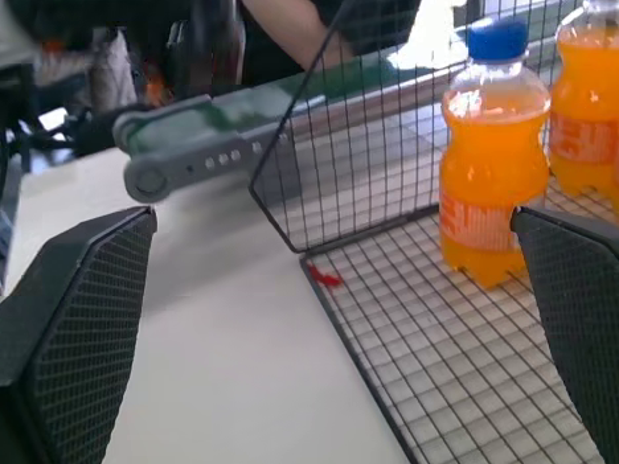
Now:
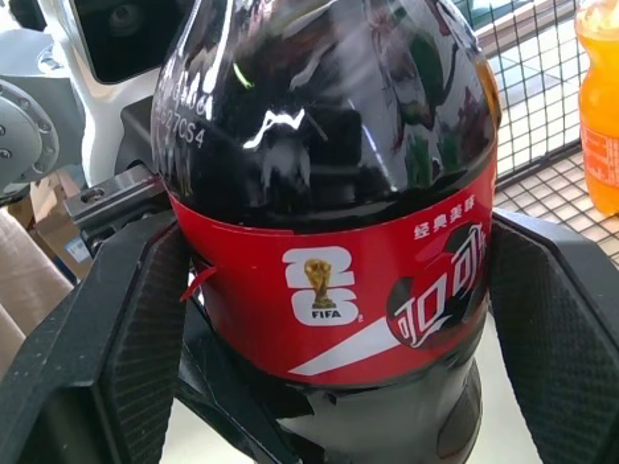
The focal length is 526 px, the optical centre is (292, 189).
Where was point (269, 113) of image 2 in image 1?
moved
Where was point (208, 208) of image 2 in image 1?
moved
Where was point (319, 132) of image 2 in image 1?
moved
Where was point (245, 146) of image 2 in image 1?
moved
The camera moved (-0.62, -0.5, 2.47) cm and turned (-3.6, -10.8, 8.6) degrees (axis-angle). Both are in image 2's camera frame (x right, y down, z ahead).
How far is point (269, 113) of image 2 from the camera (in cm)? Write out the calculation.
Match in image 1: it moved, so can't triangulate
Depth ≈ 7.1 cm
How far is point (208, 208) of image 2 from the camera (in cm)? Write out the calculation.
Match in image 1: it moved, so can't triangulate
Depth ≈ 7.6 cm
